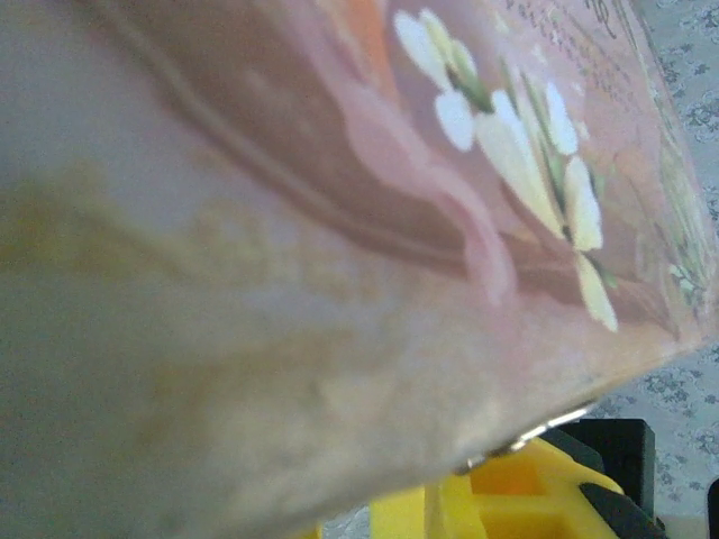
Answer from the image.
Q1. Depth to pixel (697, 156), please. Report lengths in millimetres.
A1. 545 mm

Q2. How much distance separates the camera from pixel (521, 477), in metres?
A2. 0.065 m

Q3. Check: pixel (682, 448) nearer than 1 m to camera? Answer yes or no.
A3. Yes

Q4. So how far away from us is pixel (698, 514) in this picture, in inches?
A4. 21.9 in

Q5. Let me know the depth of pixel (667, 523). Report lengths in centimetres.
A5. 57.9 cm

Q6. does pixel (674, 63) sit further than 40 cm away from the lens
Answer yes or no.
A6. Yes

